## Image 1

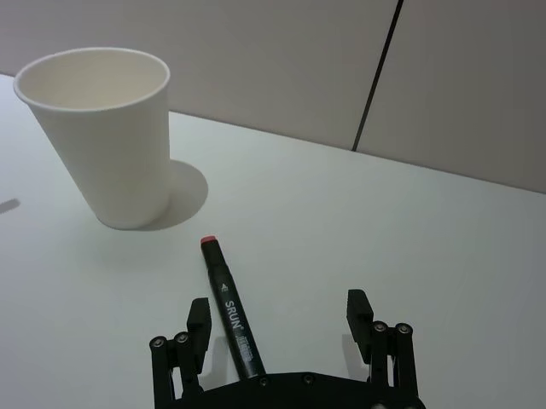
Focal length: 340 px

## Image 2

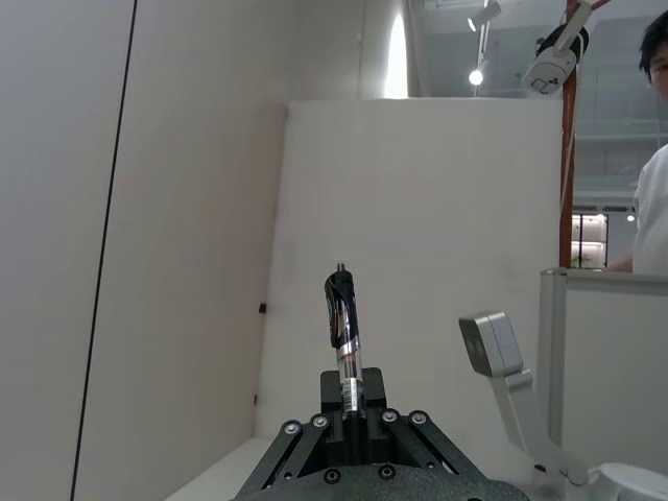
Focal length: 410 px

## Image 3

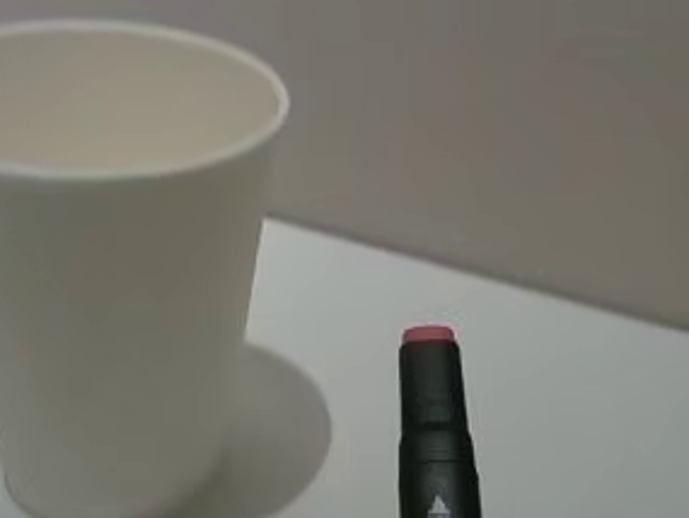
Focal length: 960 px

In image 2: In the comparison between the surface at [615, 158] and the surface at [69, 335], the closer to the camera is the surface at [69, 335].
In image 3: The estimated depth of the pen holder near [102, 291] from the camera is 9 inches.
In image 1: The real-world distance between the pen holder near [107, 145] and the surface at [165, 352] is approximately 6 inches.
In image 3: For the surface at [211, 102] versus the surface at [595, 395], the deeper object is the surface at [595, 395].
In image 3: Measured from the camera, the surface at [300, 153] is 15 inches away.
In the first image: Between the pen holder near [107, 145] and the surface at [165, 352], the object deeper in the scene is the pen holder near [107, 145].
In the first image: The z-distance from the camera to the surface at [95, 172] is 9 inches.
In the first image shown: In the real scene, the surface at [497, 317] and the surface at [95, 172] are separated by 12 inches, point to point.
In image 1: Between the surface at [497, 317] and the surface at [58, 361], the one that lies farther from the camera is the surface at [497, 317].
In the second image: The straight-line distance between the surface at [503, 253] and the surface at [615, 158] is 166 inches.
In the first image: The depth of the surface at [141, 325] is 9 inches.
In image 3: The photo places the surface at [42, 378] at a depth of 9 inches.
